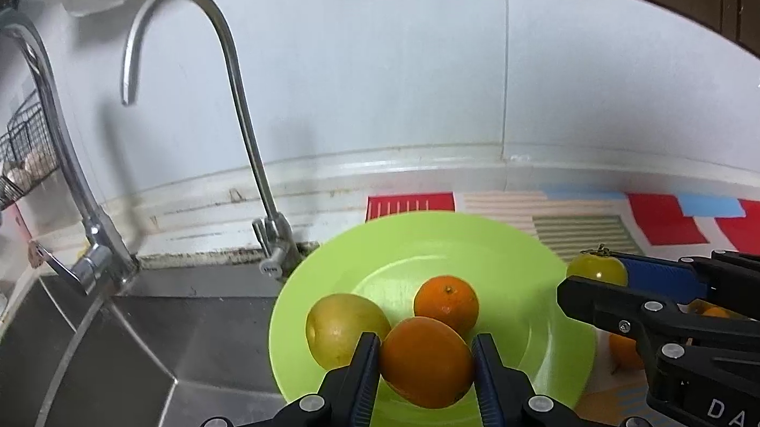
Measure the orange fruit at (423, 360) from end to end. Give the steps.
Actual span ≈ 3.3 cm
Edge pixels: (390, 331), (463, 395)
Span in pixels = √((463 − 390)² + (395 − 331)²) = 97 px
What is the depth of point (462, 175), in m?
0.33
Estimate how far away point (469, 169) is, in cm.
32.7
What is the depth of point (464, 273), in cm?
25.3
